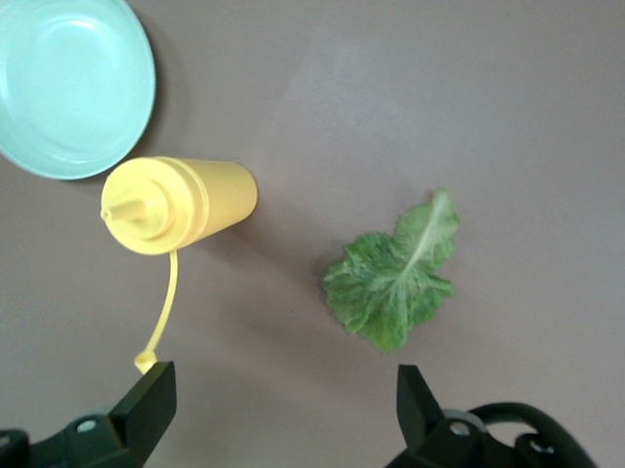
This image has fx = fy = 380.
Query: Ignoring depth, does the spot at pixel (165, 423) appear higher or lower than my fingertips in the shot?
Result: lower
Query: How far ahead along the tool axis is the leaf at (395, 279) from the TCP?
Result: about 21.4 cm
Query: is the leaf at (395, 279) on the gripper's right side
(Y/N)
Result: Y
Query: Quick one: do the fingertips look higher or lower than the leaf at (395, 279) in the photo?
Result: lower
